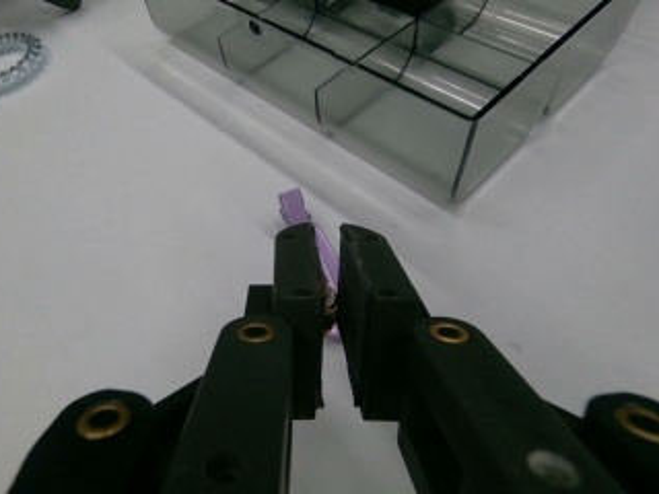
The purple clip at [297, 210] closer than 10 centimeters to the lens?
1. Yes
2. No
2

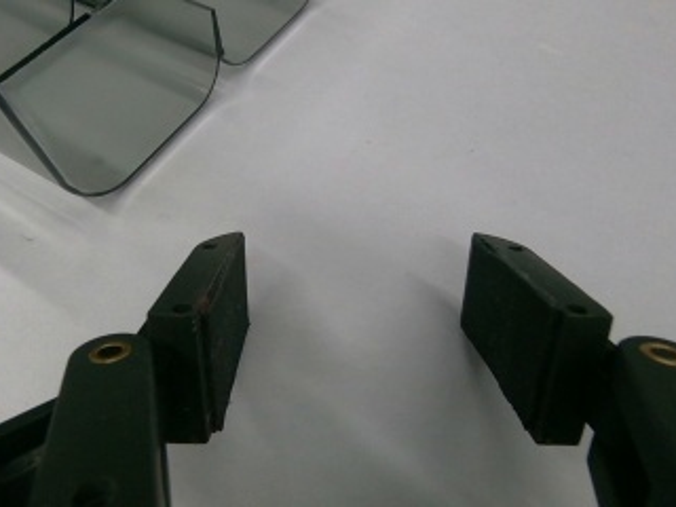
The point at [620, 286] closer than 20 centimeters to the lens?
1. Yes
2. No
1

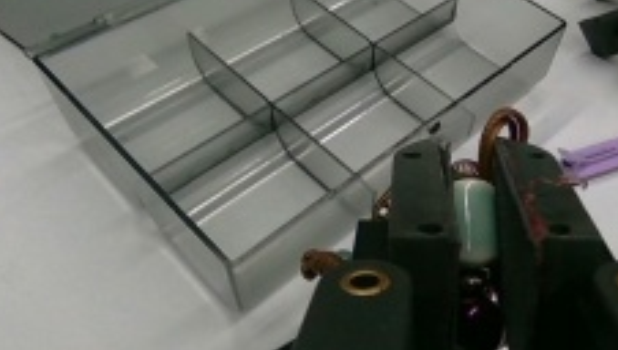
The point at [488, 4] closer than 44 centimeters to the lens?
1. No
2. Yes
2

